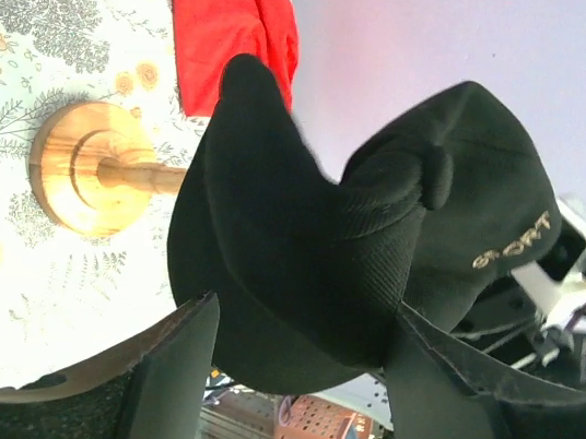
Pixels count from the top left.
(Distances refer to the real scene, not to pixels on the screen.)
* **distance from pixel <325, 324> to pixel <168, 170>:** 355 millimetres
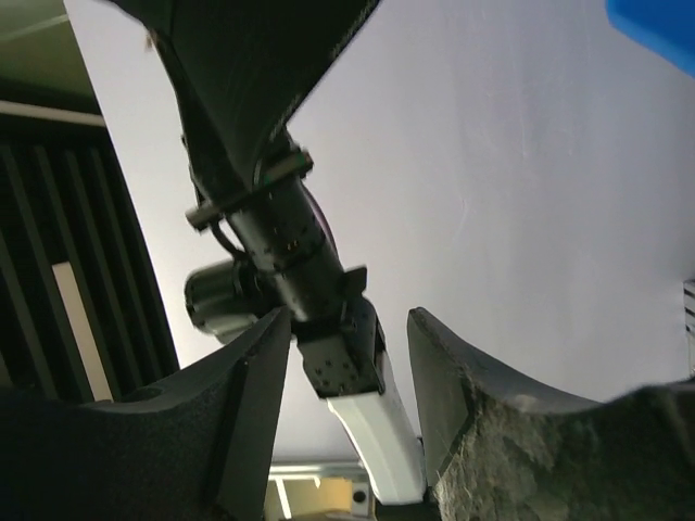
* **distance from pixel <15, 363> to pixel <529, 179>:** 2461 millimetres
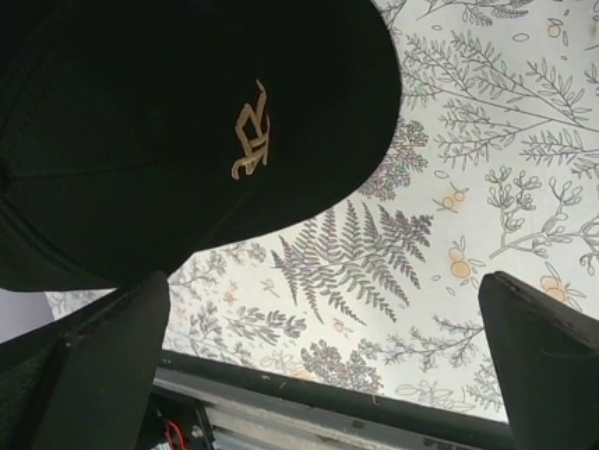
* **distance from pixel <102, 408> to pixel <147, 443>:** 607 millimetres
